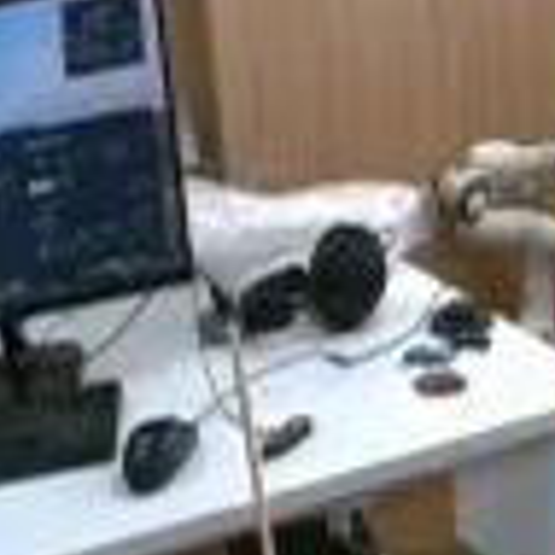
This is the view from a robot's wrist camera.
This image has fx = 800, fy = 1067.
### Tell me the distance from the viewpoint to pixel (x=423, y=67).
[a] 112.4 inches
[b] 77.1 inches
a

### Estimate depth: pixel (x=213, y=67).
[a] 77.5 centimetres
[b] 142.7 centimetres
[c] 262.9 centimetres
c

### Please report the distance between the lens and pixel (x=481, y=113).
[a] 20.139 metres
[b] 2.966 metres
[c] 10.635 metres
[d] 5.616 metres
b

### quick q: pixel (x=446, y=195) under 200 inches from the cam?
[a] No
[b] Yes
b

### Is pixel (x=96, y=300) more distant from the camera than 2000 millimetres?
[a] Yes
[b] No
b

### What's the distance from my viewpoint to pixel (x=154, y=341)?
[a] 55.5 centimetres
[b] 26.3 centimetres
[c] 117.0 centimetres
c

